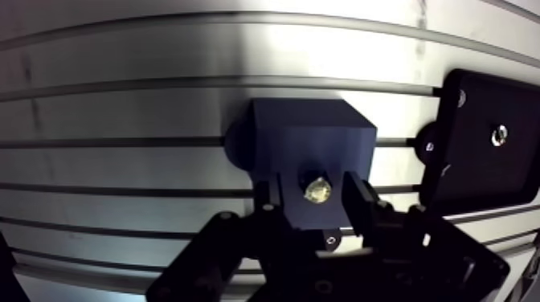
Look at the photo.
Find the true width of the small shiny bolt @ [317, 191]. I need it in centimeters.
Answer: 1.5 cm.
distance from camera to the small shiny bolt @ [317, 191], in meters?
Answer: 0.182 m.
